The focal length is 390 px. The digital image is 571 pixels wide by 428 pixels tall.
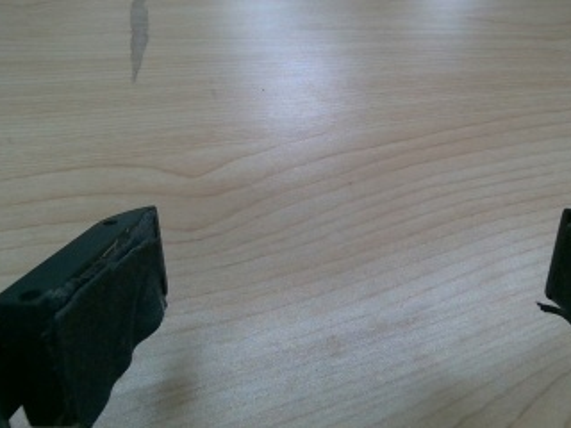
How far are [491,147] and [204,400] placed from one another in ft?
0.493

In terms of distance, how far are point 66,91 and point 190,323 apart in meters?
0.120

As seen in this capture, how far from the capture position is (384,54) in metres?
0.206

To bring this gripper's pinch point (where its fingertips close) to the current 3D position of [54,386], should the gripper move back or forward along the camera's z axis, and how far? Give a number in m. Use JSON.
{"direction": "back", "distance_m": 0.054}

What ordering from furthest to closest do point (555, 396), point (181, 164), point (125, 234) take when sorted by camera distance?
1. point (181, 164)
2. point (555, 396)
3. point (125, 234)

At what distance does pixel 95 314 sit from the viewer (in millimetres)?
64

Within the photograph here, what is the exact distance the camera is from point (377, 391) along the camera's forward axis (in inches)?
3.92

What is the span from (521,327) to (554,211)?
0.057 m

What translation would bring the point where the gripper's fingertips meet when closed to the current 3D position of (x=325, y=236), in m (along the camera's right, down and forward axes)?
(-0.005, 0.001, 0.018)

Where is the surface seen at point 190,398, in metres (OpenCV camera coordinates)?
(-0.023, 0.046, 0.097)

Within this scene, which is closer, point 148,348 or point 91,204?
point 148,348

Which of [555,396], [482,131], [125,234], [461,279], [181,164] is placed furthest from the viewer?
[482,131]

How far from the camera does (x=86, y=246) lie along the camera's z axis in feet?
0.227

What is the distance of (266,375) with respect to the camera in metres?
0.101

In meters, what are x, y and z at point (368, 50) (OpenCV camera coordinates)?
(0.046, -0.090, 0.208)

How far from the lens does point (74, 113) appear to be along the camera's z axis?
0.527 ft

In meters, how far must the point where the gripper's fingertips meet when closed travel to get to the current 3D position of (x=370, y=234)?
0.022

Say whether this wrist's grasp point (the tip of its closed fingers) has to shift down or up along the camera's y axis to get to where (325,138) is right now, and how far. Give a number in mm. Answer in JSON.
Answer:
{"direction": "up", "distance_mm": 38}

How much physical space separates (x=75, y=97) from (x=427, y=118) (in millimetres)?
153

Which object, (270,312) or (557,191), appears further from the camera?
(557,191)

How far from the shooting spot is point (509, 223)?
0.450 ft

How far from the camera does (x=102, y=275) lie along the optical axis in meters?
0.066

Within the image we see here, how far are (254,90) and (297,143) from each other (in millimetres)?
40

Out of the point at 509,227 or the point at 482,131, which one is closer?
the point at 509,227

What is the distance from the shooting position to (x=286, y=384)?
0.100 metres

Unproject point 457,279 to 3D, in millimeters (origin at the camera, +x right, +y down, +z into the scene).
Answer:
(56, 21, 121)

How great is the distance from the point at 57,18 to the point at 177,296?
0.581 ft
